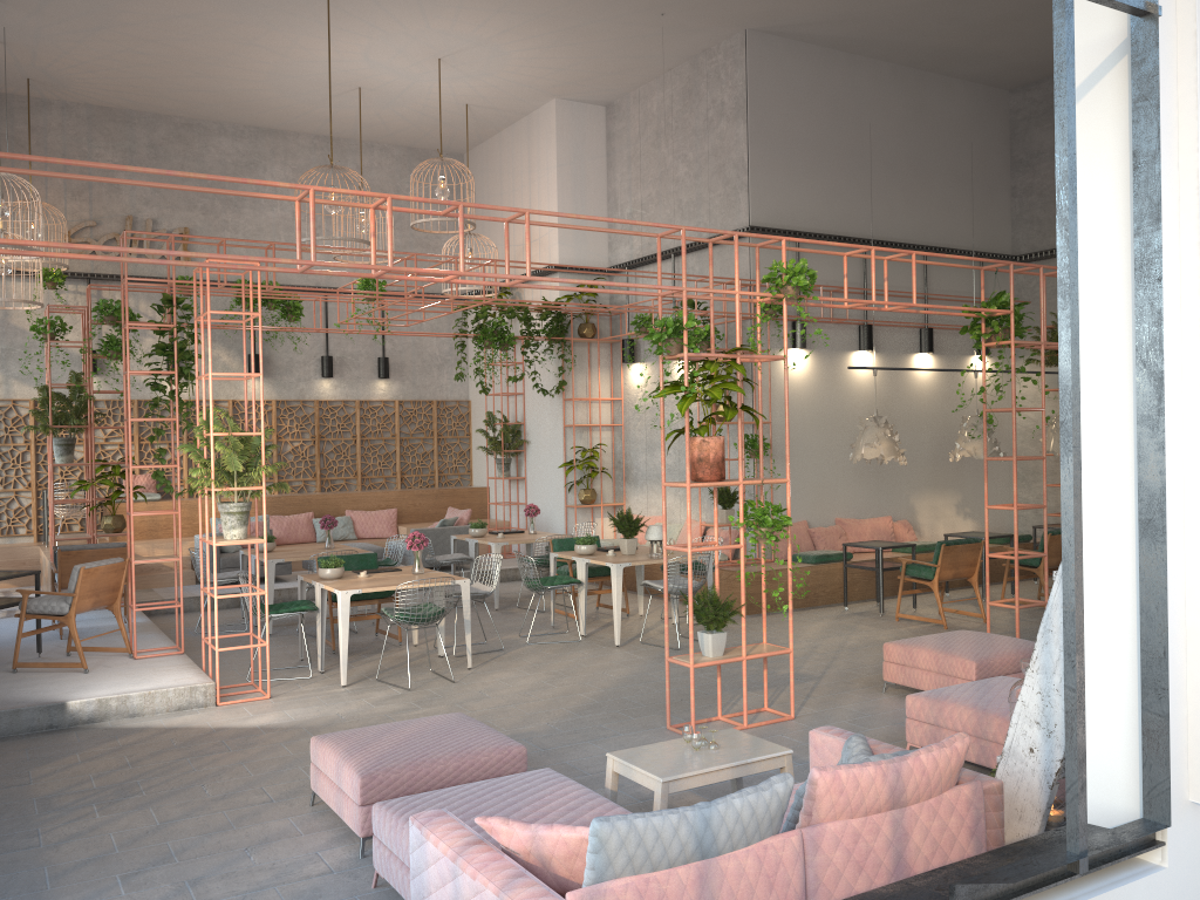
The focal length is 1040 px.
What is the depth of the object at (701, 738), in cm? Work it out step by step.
Endpoints: (682, 736), (719, 743)
Actual span ≈ 19.8 cm
Apparent span = √((719 - 682)² + (743 - 736)²) = 38 px
Distance = focal length × actual span / apparent span = 1040 × 19.8 / 38 = 541.9 cm
